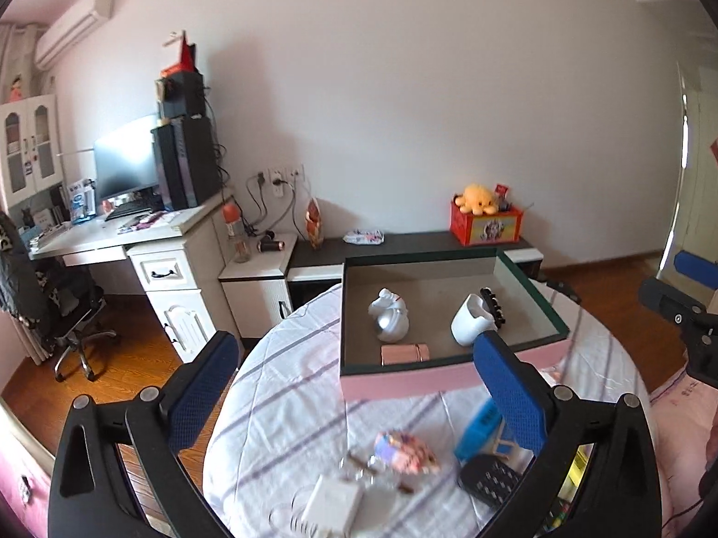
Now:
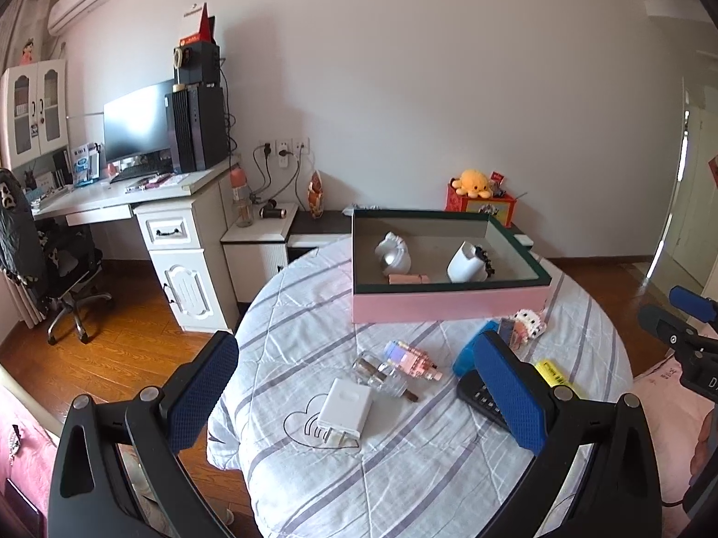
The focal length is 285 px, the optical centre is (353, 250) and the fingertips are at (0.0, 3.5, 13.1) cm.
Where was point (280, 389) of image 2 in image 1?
[264, 481]
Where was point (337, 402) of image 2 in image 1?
[323, 503]
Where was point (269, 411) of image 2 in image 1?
[254, 504]
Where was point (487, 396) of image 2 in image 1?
[491, 485]
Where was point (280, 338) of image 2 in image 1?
[263, 422]
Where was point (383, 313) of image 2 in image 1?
[377, 391]
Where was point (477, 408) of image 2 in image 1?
[479, 497]
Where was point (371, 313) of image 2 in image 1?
[362, 391]
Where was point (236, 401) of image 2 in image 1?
[222, 488]
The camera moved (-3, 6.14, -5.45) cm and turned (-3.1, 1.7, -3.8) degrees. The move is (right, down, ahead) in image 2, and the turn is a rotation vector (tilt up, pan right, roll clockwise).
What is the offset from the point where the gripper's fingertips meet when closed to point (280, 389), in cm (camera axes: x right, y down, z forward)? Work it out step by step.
In image 1: (264, 481)
Lens distortion: too large to triangulate
Depth: about 25.9 cm
Right of the camera: about -7.5 cm
Down from the camera: about 14.1 cm
From the fingertips = (right, down, depth) - fingertips = (-7.5, 14.1, 25.9) - (0.0, 3.5, 13.1) = (-7.5, 10.6, 12.8) cm
Would closing now pinch that exact spot? no
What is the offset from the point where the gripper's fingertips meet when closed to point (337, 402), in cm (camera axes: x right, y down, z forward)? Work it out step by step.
In image 1: (323, 503)
Lens distortion: too large to triangulate
Depth: about 23.1 cm
Right of the camera: about -1.4 cm
Down from the camera: about 13.7 cm
From the fingertips = (right, down, depth) - fingertips = (-1.4, 13.7, 23.1) - (0.0, 3.5, 13.1) = (-1.4, 10.2, 10.0) cm
Would closing now pinch that exact spot? no
